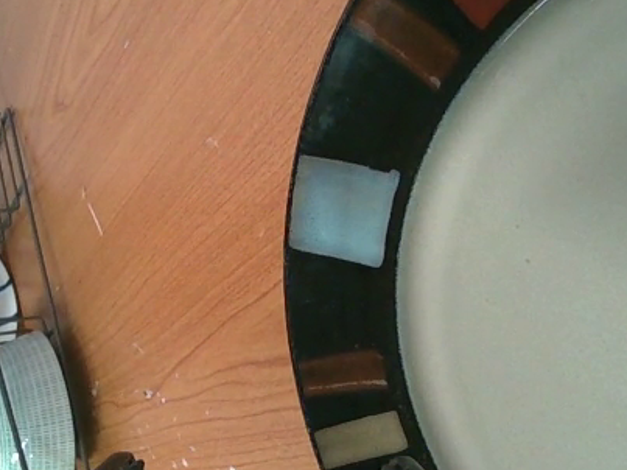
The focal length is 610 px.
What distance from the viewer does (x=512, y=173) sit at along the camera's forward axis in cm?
14.3

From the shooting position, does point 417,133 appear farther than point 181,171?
No

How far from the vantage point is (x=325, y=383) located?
17.5 cm

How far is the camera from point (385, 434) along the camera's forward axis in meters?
0.17

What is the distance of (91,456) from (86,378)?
59mm

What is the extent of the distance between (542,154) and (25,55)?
1.232ft

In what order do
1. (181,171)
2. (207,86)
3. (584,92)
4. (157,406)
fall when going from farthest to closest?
(157,406), (181,171), (207,86), (584,92)

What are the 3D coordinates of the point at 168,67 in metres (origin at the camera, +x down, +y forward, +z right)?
(-0.073, 0.266, -0.064)

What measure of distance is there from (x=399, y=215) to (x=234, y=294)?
10.8cm

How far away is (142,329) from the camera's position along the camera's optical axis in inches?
12.49

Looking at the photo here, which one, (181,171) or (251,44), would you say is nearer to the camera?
(251,44)

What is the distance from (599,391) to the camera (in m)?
0.13

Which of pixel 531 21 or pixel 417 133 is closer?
pixel 531 21

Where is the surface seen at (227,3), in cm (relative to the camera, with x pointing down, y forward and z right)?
(-8.6, 22.9, -3.2)

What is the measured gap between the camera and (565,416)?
0.459ft

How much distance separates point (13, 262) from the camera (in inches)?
18.99

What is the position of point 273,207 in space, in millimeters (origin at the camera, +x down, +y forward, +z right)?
(-10, 223, -15)

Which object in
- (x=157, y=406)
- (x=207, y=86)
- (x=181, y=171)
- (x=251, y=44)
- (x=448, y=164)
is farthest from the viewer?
(x=157, y=406)

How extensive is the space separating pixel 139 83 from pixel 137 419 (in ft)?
0.60

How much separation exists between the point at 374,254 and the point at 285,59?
0.08 m

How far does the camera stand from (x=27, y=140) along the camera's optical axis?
41.9cm

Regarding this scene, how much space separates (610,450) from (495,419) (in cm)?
2.7

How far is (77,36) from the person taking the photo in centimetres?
33.5
